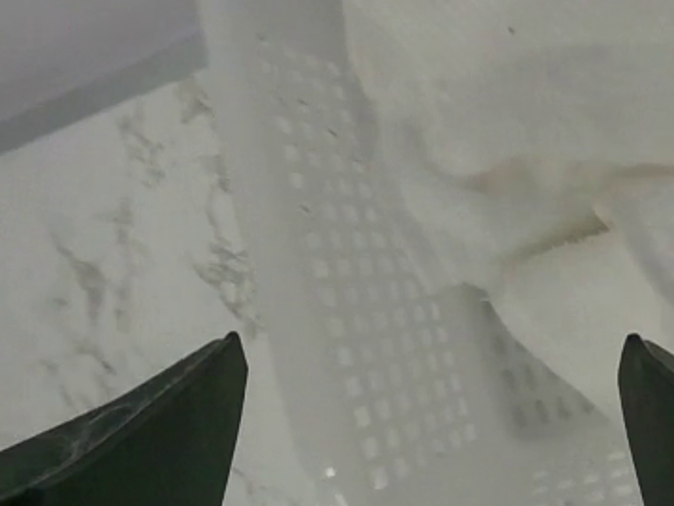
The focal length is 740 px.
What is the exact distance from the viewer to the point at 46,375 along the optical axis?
1.310ft

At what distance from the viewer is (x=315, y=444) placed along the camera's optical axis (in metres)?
0.230

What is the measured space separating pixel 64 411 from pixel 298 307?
21.0 cm

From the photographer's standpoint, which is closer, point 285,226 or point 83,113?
point 285,226

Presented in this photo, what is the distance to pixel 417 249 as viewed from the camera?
0.860ft

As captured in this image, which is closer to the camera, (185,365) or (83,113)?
(185,365)

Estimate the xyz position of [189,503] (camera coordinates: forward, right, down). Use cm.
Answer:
(12.2, -2.4, 4.0)

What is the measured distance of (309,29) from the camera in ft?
0.904

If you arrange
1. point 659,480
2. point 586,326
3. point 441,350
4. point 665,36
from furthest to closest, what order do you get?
point 441,350 > point 586,326 > point 665,36 > point 659,480

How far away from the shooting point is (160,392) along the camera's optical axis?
120 mm

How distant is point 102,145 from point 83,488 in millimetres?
332

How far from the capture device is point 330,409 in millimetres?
232

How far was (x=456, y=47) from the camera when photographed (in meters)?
0.268

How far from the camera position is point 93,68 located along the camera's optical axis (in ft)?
1.299

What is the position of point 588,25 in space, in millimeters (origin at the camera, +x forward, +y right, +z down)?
(238, 84, -76)

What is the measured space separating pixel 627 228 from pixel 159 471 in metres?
0.180

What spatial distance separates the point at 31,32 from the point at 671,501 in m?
0.337

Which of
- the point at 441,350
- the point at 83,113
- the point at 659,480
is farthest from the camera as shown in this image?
the point at 83,113

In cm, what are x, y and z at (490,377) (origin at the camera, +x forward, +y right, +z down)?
(31.0, 6.6, 5.3)

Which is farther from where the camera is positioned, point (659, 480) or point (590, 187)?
point (590, 187)

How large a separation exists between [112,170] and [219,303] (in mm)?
93

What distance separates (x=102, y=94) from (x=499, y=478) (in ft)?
0.916

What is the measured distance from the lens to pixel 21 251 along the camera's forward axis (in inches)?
16.17
